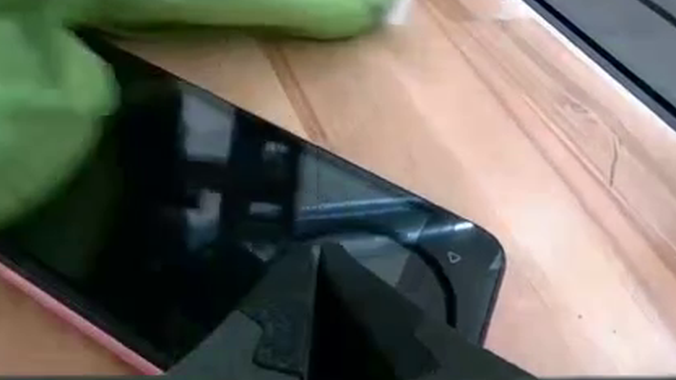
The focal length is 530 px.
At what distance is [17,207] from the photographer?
4.70 inches

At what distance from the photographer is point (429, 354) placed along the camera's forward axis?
6.5 cm

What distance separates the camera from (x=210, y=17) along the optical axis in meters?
0.18

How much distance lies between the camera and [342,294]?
0.275 feet

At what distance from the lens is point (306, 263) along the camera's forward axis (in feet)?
0.31

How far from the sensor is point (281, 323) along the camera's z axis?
0.231 ft

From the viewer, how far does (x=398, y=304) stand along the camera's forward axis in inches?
3.15

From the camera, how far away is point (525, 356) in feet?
0.41

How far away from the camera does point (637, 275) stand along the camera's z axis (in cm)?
14.8
